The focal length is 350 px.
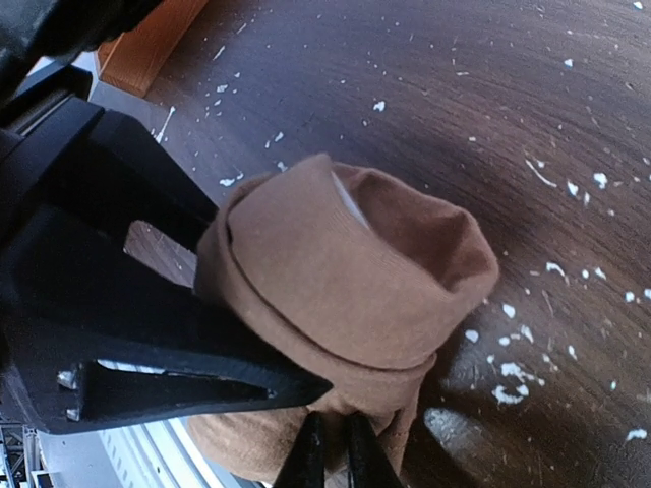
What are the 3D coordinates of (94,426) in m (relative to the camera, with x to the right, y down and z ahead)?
(-0.059, 0.046, 0.063)

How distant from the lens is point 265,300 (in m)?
0.06

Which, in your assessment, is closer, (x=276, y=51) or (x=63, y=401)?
(x=63, y=401)

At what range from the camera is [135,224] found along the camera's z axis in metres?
0.22

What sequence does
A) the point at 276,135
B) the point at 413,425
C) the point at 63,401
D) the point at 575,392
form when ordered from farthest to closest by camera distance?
the point at 276,135
the point at 413,425
the point at 575,392
the point at 63,401

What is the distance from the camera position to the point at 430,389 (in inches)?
3.83

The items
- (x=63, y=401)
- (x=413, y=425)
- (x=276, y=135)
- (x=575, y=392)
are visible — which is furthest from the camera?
(x=276, y=135)

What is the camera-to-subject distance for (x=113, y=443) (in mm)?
204

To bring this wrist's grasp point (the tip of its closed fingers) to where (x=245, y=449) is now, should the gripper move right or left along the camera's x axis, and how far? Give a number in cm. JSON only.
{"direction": "left", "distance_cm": 2.7}

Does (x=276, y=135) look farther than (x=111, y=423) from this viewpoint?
Yes

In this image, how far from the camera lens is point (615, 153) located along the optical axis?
0.250 feet

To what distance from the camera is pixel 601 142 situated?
0.08m

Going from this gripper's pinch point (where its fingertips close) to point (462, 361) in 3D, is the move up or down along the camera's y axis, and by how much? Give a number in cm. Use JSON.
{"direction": "up", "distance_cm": 1.9}

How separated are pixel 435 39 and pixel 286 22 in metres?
0.10

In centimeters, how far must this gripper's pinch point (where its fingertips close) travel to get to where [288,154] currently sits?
10.9

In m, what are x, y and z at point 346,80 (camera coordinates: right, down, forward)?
(0.007, -0.068, 0.136)

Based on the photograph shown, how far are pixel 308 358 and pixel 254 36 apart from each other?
0.636 feet

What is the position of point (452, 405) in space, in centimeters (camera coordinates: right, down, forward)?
(3.7, 5.0, 9.3)

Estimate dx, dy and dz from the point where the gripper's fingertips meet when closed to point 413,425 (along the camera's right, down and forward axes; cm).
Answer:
(2.5, 0.4, 0.6)

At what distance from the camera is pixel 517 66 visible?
0.10 meters

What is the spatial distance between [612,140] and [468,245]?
2.45 inches

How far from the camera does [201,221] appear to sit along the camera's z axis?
76 millimetres

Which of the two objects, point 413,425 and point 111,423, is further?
point 413,425

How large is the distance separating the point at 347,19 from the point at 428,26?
4.5 cm

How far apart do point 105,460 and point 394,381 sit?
301 mm

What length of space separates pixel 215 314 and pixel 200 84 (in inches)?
7.75

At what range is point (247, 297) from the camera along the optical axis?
0.202ft
